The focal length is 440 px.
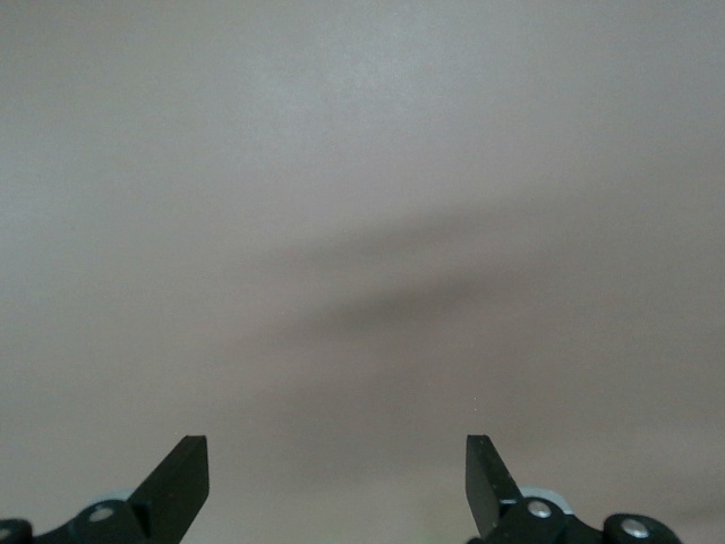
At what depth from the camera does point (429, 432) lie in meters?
0.565

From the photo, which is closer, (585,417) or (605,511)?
(585,417)

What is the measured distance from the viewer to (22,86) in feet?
1.509

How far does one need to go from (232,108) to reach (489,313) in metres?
0.367

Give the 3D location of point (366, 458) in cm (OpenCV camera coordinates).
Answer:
(0.1, 24.0, 57.9)

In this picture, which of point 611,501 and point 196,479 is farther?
point 611,501

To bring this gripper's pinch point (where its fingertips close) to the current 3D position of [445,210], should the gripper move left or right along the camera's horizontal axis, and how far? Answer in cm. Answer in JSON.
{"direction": "right", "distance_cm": 9.9}

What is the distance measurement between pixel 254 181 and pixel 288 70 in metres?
0.120

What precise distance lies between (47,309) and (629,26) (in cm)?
71.8

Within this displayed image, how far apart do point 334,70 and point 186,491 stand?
16.60 inches

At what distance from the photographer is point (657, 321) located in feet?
1.696

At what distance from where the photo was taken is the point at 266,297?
520 mm

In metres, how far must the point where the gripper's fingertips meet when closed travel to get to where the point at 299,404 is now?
0.413

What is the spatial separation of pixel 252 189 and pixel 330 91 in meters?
0.135

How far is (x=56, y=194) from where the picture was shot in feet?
1.609

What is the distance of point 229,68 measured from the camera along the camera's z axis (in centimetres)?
45.1

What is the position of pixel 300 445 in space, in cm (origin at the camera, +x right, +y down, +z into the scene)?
(-8.6, 22.2, 57.5)

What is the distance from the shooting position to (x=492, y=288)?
0.510 m

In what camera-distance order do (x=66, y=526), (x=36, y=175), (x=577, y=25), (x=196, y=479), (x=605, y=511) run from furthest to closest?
(x=605, y=511), (x=36, y=175), (x=577, y=25), (x=196, y=479), (x=66, y=526)

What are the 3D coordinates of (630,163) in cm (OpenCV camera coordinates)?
(28.5, -12.2, 46.9)

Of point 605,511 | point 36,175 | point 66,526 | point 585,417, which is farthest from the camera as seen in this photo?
point 605,511

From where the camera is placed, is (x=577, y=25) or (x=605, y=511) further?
(x=605, y=511)

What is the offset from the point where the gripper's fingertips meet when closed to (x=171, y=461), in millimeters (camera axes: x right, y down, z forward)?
(-47, -8, -35)

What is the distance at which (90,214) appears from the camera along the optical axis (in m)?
0.497

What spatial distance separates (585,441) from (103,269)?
0.635 metres

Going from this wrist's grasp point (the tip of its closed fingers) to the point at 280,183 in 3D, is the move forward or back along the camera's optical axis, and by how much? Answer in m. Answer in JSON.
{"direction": "forward", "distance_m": 0.318}

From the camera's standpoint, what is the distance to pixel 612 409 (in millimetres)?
550
